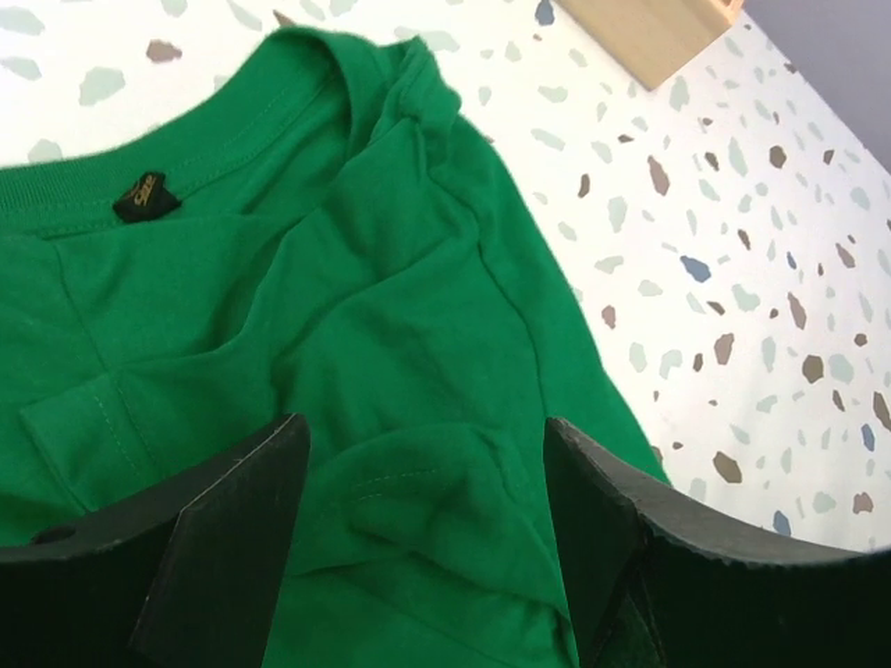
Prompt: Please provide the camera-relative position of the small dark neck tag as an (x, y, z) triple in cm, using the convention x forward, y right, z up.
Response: (16.7, -9.6, 4.3)

